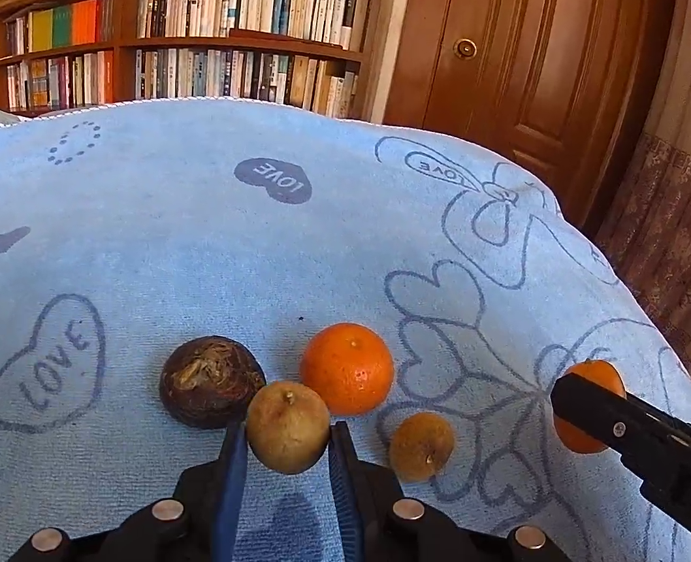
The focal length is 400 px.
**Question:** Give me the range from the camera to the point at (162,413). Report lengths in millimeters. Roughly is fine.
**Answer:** Roughly 142 millimetres from the viewpoint.

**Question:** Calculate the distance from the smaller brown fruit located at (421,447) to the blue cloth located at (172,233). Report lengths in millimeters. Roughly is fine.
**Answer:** Roughly 190 millimetres.

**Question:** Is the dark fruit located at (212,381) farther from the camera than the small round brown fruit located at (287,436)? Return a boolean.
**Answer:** True

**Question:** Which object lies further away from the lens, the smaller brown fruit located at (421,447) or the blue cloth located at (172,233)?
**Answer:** The blue cloth lies farther out.

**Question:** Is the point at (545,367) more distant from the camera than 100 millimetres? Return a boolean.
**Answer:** True

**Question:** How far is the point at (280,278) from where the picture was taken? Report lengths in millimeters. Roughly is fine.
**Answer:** Somewhere near 223 millimetres.

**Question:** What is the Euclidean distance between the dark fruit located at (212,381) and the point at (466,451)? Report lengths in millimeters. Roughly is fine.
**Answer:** Approximately 114 millimetres.

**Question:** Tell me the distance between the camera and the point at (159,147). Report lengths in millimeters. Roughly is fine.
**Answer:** It's about 328 millimetres away.

